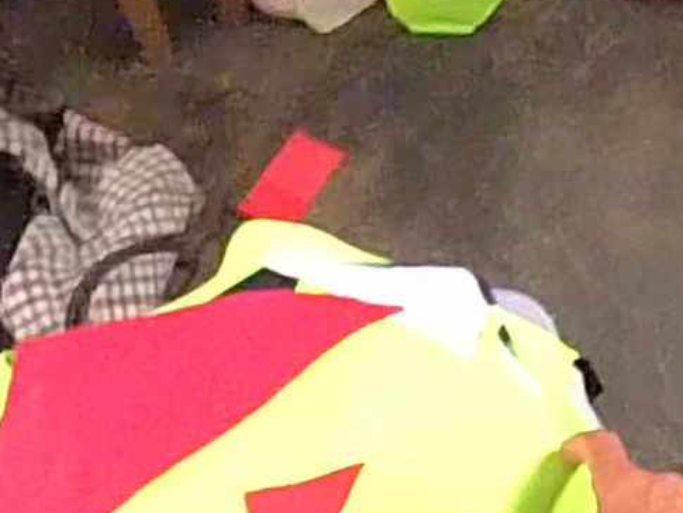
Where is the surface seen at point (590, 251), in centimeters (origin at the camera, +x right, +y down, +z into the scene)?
(26.0, -0.5, 109.0)

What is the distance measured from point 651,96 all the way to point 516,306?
63.6 centimetres

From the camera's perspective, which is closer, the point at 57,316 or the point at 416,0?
the point at 57,316

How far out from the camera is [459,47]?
1.266m

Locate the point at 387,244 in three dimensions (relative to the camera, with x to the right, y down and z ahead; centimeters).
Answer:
(4.8, -1.2, 109.2)

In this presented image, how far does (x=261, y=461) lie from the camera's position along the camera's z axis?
57.8cm

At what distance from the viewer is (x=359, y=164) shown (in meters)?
1.166

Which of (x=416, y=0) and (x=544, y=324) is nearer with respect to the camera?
(x=544, y=324)

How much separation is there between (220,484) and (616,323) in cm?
56.6

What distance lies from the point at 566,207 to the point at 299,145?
0.303 metres

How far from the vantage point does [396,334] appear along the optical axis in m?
0.615

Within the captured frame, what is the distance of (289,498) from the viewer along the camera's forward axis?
0.568 meters

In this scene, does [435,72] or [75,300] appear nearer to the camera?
[75,300]

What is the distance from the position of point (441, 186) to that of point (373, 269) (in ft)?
1.572

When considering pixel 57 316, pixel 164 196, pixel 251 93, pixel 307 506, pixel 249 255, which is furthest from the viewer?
pixel 251 93

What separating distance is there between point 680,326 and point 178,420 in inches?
23.25

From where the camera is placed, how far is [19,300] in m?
0.952

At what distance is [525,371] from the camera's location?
24.96 inches

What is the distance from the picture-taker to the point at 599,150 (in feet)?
3.893

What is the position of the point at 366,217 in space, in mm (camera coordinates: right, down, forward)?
(27, -41, 1113)

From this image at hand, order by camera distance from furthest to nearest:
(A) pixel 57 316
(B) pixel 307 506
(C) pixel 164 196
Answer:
(C) pixel 164 196, (A) pixel 57 316, (B) pixel 307 506

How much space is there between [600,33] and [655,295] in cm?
40.6

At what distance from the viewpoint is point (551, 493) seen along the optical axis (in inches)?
22.28
